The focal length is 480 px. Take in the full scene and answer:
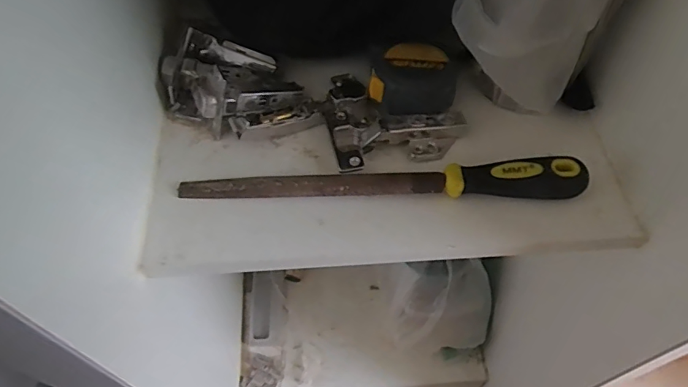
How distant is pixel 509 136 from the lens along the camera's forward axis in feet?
1.34

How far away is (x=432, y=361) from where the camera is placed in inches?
28.22

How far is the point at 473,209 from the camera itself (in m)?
0.36

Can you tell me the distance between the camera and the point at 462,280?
0.60 metres

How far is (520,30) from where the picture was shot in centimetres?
30.7

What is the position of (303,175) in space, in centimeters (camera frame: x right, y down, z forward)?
(-3.1, -1.4, 36.7)

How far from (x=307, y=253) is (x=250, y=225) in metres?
0.05

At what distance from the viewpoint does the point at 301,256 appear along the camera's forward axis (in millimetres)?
343

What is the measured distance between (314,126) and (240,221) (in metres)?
0.11

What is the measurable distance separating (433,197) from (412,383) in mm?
462

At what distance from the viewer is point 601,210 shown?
0.37 m

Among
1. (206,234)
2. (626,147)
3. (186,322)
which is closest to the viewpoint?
(206,234)

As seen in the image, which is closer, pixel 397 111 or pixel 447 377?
pixel 397 111

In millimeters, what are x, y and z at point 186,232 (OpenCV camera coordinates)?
(-113, 28, 343)

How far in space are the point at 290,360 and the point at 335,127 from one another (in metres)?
0.46

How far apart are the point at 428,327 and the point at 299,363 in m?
0.21

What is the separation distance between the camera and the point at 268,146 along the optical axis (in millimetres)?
397

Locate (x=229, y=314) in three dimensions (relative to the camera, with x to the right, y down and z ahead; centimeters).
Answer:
(-17.3, 18.3, 72.5)

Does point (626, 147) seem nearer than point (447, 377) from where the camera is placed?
Yes

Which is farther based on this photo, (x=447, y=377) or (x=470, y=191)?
(x=447, y=377)

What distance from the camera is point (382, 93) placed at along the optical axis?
1.329 feet

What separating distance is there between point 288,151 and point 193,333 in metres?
0.40

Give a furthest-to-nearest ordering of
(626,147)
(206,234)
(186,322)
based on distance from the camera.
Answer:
(186,322)
(626,147)
(206,234)
